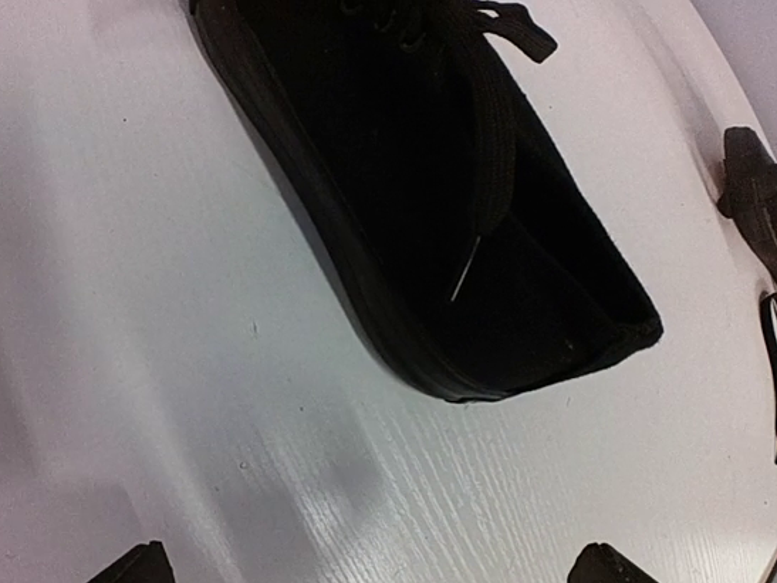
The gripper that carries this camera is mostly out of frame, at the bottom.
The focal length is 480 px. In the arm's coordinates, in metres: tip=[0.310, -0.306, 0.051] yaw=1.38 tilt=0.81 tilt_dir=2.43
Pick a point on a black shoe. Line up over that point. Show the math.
Black shoe: at (492, 289)
Where the gripper would land: (305, 536)
Gap right in the picture ~ 0.030 m
Gap up in the picture ~ 0.066 m
Picture right, in the arm's axes = (cos(yaw), sin(yaw)) = (cos(1.38), sin(1.38)) = (0.190, 0.982)
Picture up, in the arm's axes = (-sin(yaw), cos(yaw)) = (-0.982, 0.190)
Move = gap right * picture right + gap up * picture up = 0.030 * (0.190, 0.982) + 0.066 * (-0.982, 0.190) = (-0.059, 0.042) m
Target = tip + move = (0.310, -0.306) + (-0.059, 0.042) = (0.251, -0.264) m
Distance to move = sqrt((-0.059)**2 + 0.042**2) = 0.072 m
Lined up already (within 0.02 m)? 0.072 >= 0.02, so no
